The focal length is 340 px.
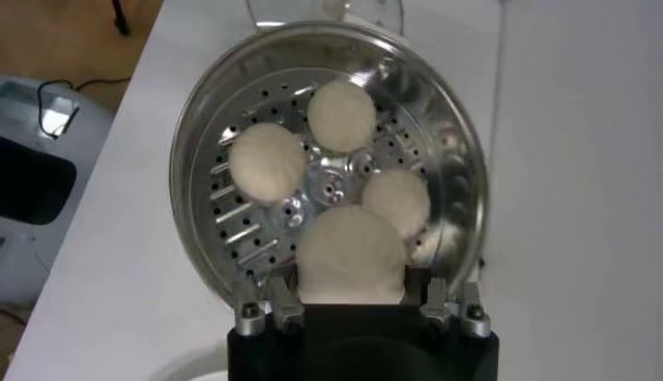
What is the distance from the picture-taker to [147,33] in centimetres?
125.3

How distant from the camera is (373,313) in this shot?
15.7 centimetres

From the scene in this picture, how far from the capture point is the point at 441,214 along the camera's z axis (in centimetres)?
36.2

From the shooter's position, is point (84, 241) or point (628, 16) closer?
point (84, 241)

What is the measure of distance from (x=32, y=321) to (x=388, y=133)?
470 mm

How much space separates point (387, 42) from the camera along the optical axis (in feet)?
1.137

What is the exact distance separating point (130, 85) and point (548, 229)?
2.291 feet

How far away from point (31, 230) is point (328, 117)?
0.949 meters

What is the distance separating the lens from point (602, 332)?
559 mm

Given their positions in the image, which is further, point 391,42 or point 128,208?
point 128,208

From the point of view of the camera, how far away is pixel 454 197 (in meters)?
0.352

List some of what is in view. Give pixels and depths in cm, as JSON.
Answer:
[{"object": "basket", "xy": [207, 114], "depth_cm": 32.3}]

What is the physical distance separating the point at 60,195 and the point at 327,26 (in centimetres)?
89.2

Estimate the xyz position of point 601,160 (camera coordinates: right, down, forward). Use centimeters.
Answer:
(45.5, -5.3, 57.5)

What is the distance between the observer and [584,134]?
22.21 inches

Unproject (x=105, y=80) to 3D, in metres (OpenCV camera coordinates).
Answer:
(-0.812, -0.394, 1.186)

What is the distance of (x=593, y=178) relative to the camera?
0.572 m

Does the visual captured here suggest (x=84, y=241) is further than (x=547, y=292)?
No
